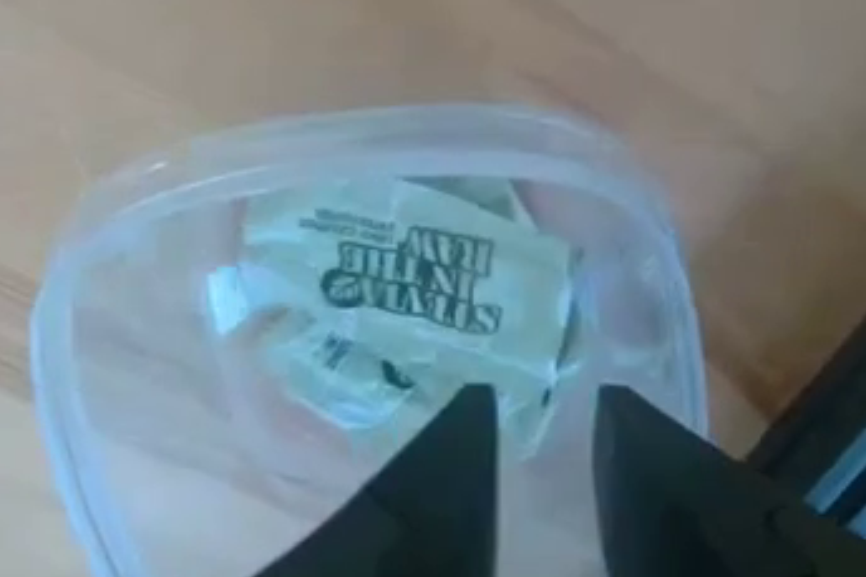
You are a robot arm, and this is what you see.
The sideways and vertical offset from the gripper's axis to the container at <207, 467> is 7.2 cm left and 4.9 cm down.
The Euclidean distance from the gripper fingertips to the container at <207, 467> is 10.5 cm.
